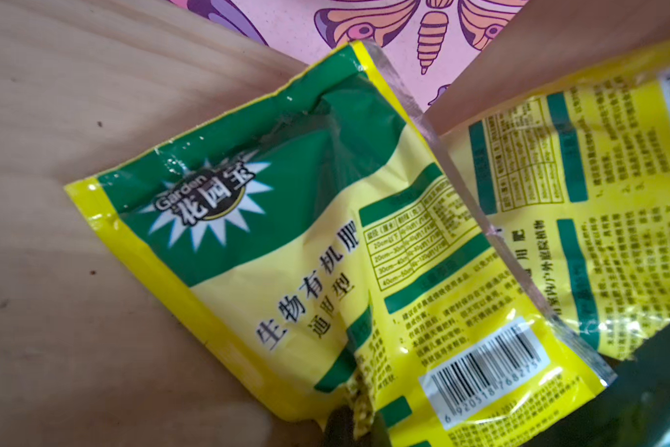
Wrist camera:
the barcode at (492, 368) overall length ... 3.4 centimetres
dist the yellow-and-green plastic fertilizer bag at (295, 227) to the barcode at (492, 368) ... 6.5 centimetres
